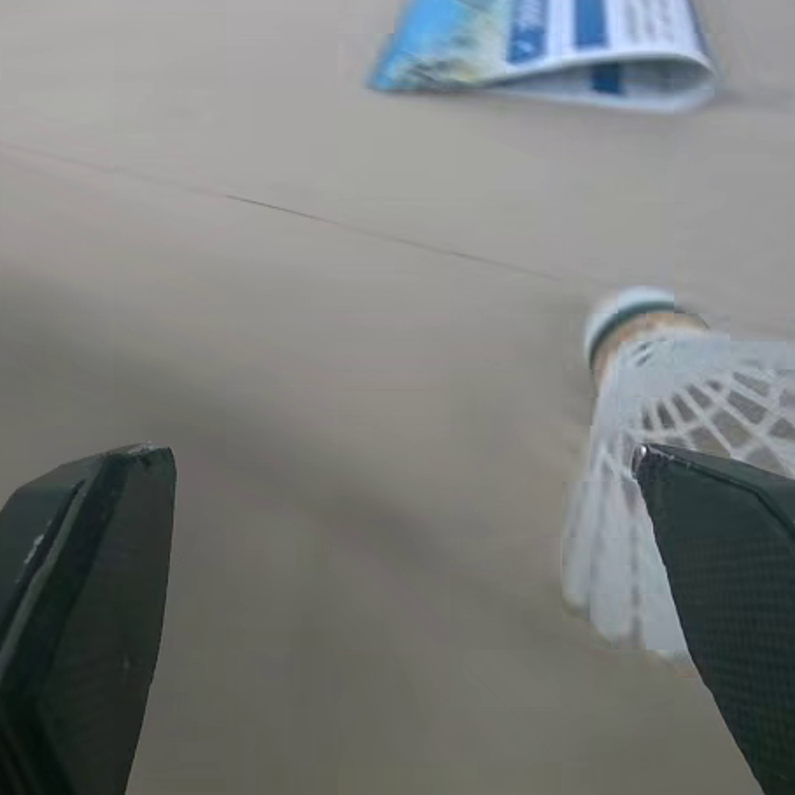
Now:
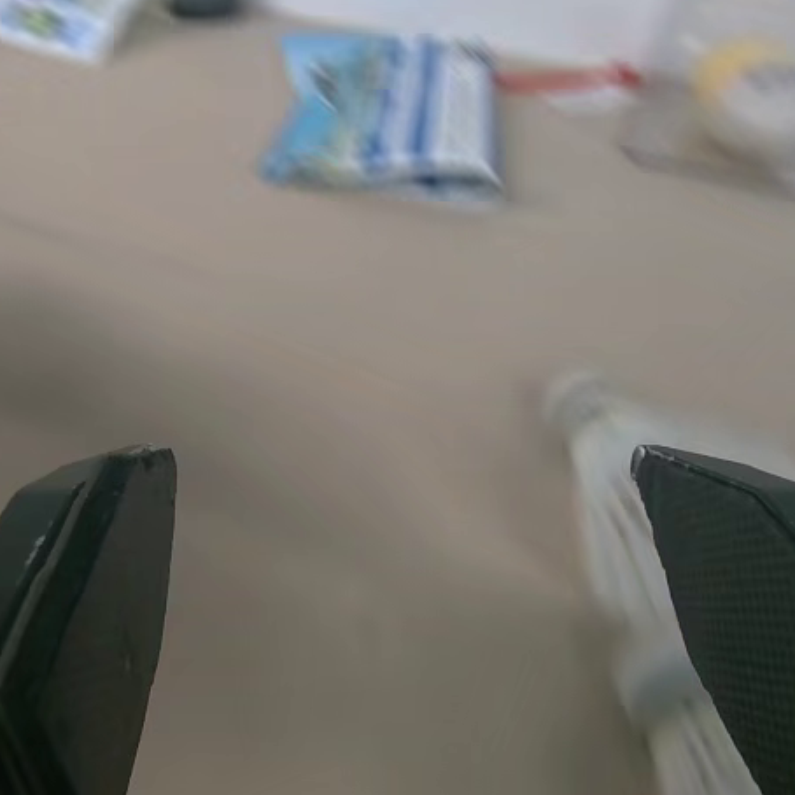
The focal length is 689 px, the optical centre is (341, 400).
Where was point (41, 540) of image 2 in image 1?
on the gripper
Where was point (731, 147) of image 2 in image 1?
out of view
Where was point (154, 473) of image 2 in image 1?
on the gripper
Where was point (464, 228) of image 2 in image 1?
[663, 140]
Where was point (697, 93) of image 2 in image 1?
out of view
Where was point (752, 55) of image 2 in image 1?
out of view
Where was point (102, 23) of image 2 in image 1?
out of view
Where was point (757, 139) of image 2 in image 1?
out of view
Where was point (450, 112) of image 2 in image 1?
out of view
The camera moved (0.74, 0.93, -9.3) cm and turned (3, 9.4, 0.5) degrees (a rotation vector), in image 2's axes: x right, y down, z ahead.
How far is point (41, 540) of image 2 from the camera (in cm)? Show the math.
In image 1: it moves with the camera, so can't triangulate
Depth by eye ≈ 6.5 cm
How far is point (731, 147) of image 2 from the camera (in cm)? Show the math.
In image 1: out of view, so can't triangulate
Depth by eye ≈ 40.5 cm
